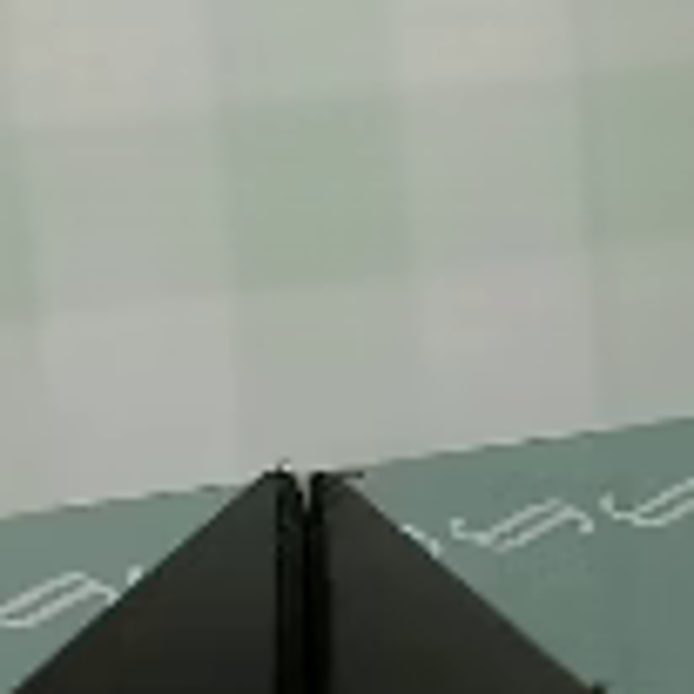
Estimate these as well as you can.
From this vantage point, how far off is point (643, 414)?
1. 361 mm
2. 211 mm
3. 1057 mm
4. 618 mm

1. 361 mm

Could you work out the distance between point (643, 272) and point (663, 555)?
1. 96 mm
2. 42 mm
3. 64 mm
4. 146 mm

3. 64 mm

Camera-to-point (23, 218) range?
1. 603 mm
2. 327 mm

2. 327 mm

